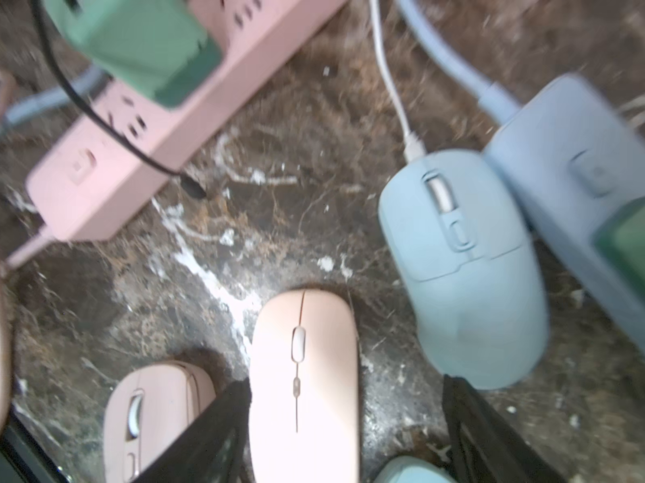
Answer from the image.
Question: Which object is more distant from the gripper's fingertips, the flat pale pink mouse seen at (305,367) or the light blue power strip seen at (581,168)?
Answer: the light blue power strip

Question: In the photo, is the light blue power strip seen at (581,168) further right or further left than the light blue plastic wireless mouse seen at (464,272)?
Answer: right

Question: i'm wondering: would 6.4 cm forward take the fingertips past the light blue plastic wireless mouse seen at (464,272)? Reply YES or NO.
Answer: YES

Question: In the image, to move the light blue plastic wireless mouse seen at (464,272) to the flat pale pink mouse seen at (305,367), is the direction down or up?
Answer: down

